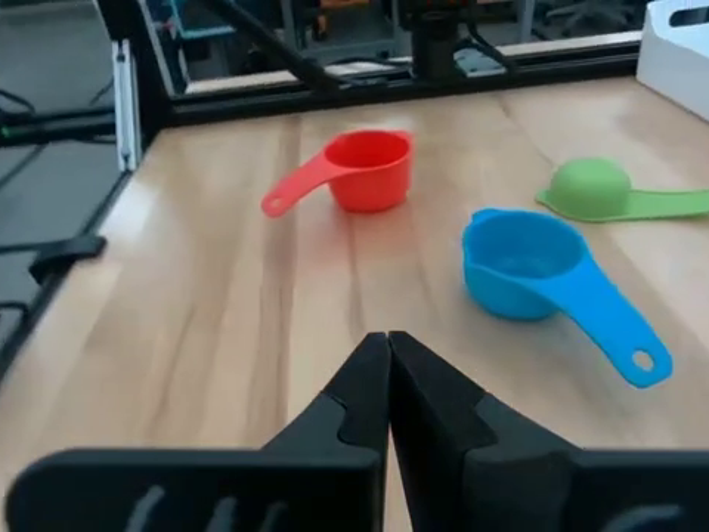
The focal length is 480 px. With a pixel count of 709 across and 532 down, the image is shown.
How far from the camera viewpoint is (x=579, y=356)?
267 millimetres

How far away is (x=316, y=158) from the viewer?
38.4 centimetres

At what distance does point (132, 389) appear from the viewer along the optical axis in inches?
10.69

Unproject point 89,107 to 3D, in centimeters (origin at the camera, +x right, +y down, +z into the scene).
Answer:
(-34.9, -20.9, 61.5)

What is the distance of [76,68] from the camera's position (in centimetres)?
307.3

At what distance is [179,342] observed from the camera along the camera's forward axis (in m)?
0.30

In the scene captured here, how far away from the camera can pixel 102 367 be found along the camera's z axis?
28.7 centimetres

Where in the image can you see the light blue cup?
(520, 266)

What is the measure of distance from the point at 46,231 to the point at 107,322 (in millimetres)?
2009

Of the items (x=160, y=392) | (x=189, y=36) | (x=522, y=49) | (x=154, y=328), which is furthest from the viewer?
(x=189, y=36)

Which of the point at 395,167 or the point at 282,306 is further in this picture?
the point at 395,167

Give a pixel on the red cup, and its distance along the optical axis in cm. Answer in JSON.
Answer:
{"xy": [365, 170], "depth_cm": 36.8}

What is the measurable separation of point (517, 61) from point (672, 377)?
490mm

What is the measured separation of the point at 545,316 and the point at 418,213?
5.50 inches

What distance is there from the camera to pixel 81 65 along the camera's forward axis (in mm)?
3092

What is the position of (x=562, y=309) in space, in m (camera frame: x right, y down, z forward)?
(0.105, 0.022, 0.245)

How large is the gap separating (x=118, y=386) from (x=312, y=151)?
0.31m

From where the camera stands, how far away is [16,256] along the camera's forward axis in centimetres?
182.8

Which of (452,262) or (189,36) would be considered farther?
(189,36)
